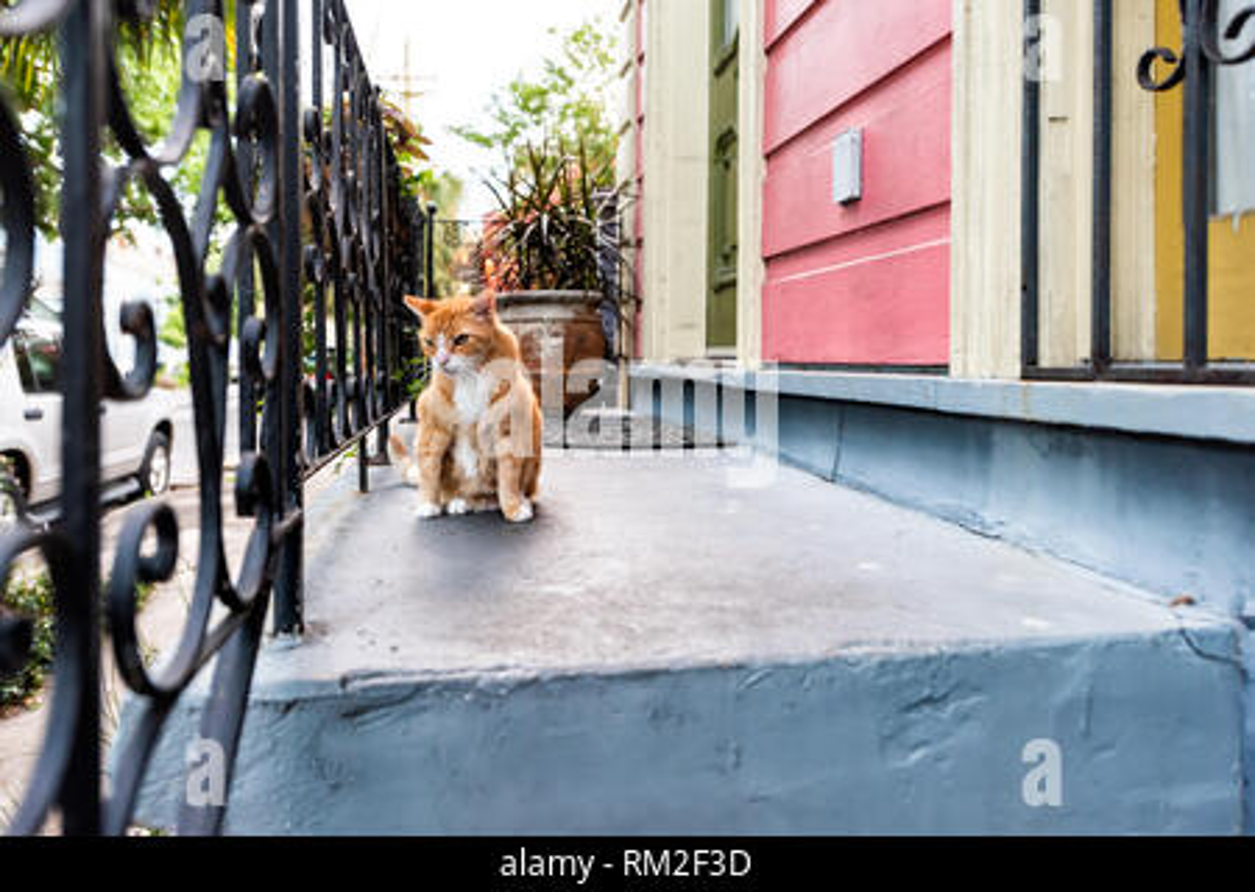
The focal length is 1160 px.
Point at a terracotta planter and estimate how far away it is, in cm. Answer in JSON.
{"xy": [556, 341], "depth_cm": 339.5}
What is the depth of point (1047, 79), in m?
1.567
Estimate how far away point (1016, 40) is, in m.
1.599
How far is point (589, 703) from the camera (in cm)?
113.8
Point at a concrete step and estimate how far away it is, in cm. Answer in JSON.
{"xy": [718, 670], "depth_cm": 115.4}
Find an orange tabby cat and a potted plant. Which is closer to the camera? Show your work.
Orange tabby cat: pixel (475, 416), depth: about 180.5 cm
Potted plant: pixel (556, 266), depth: about 377.1 cm
Depths: 180.5 < 377.1
Closer to the camera: orange tabby cat
